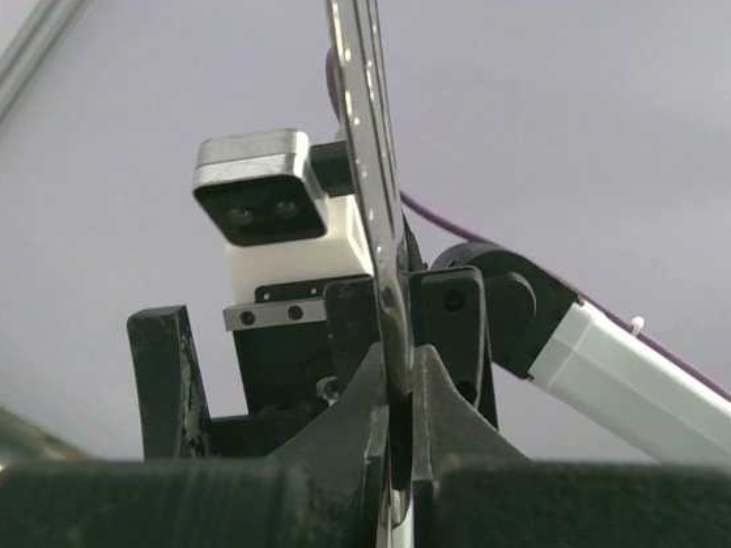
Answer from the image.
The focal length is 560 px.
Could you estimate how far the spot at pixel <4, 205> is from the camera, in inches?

28.5

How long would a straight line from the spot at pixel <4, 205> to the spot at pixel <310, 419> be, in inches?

26.1

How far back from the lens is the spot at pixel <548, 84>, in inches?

25.2

